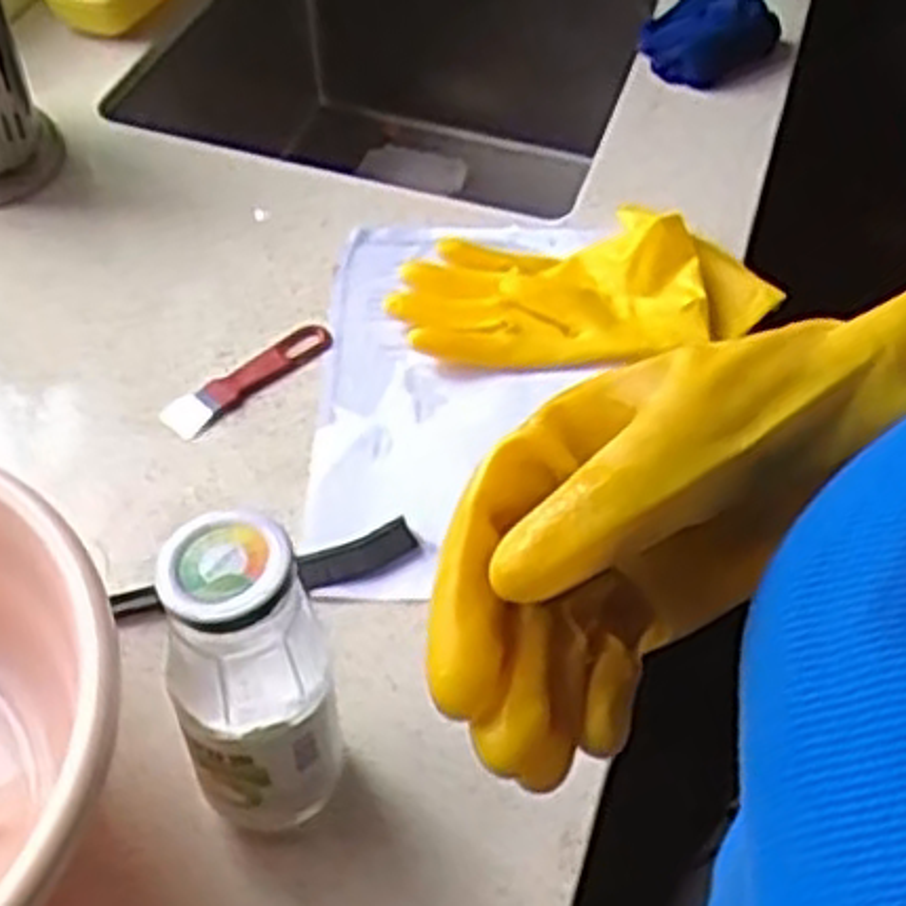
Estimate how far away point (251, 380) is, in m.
0.732
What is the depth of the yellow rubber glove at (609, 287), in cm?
79.8
